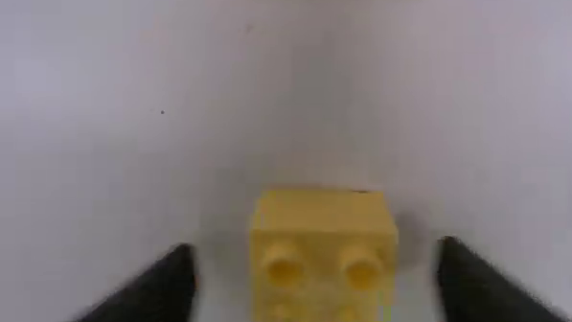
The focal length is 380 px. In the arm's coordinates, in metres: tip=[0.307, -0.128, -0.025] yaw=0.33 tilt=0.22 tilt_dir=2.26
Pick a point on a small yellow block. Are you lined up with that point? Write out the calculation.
Small yellow block: at (323, 260)
Where the gripper would land: (316, 261)
Gap right in the image: about 0.002 m
Gap up in the image: about 0.010 m
Image right, in the arm's axes = (cos(yaw), sin(yaw)) = (cos(0.33), sin(0.33)) = (0.946, 0.324)
Image up, in the arm's axes = (-sin(yaw), cos(yaw)) = (-0.324, 0.946)
Move = gap right * image right + gap up * image up = 0.002 * (0.946, 0.324) + 0.010 * (-0.324, 0.946) = (-0.001, 0.010) m
Target = tip + move = (0.307, -0.128) + (-0.001, 0.010) = (0.306, -0.118) m
Length of the move = sqrt((-0.001)^2 + 0.010^2) = 0.010 m
Lined up (within 0.02 m)? 0.010 < 0.02, so yes
